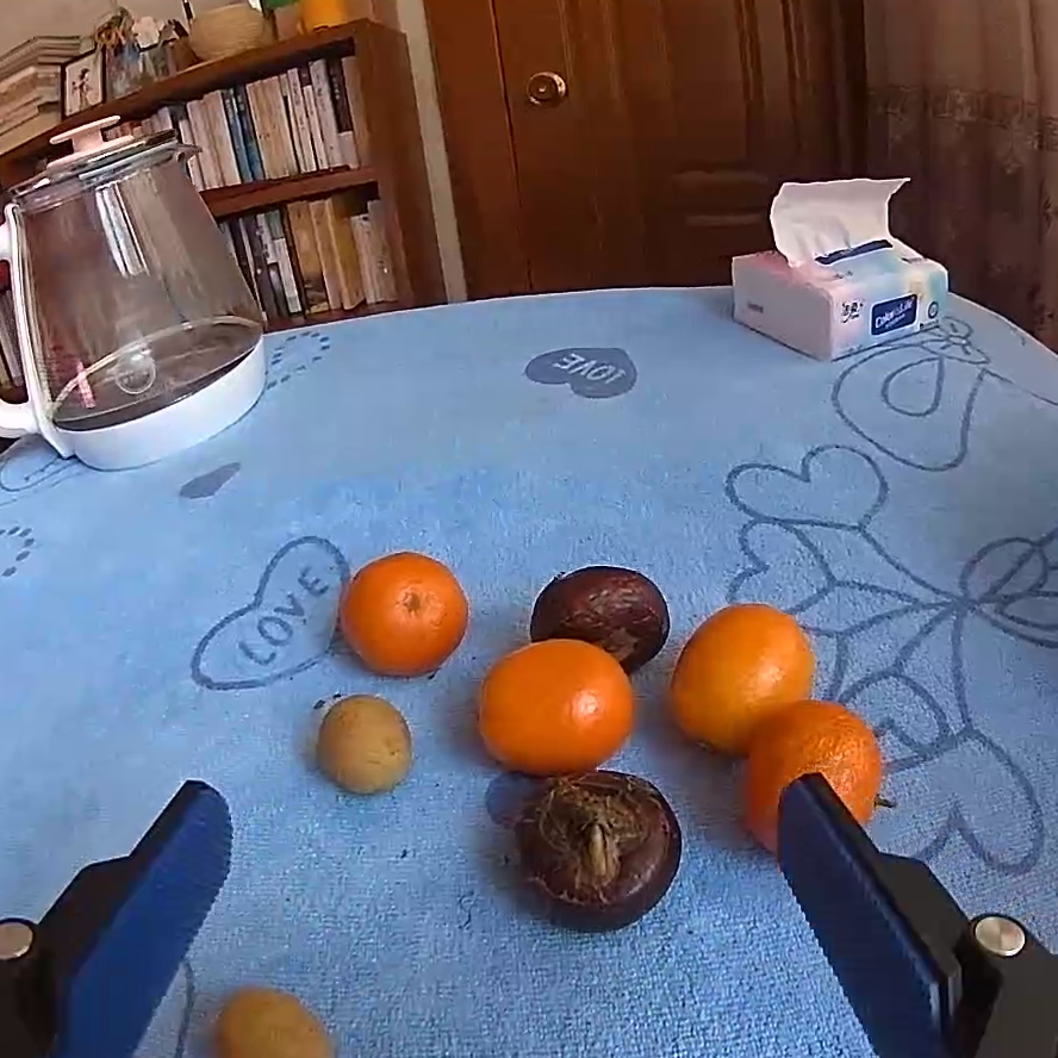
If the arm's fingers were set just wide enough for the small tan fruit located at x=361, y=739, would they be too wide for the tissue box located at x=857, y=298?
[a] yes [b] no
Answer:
[b] no
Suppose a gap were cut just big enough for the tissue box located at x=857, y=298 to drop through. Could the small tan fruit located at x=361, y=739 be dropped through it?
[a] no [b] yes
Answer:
[b] yes
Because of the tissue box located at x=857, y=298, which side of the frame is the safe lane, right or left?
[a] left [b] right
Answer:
[a] left
